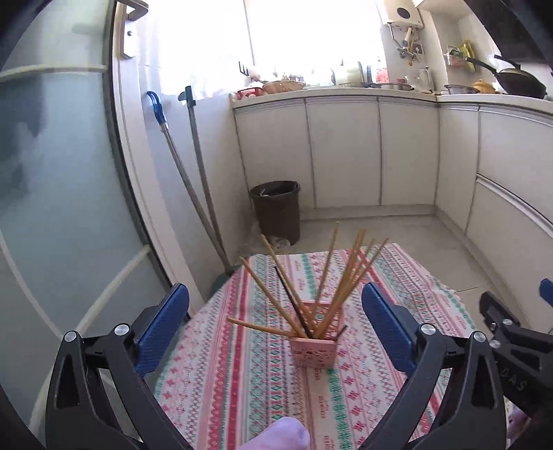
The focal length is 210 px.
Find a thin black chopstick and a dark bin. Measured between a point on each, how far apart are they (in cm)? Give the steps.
Thin black chopstick: pixel (298, 314), depth: about 27.9 cm
Dark bin: pixel (275, 199), depth: about 97.5 cm
Offset in the image plane: about 24.9 cm
Depth offset = 97.5 - 27.9 = 69.6 cm
Total distance = sqrt(offset in the image plane^2 + depth offset^2) = sqrt(24.9^2 + 69.6^2) = 73.9 cm
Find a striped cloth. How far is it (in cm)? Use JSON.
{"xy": [227, 380], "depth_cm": 28.6}
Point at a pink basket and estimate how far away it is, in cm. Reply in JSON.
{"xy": [317, 353], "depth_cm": 26.3}
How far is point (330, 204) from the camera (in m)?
1.249
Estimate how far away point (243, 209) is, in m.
1.198
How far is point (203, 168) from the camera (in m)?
0.618
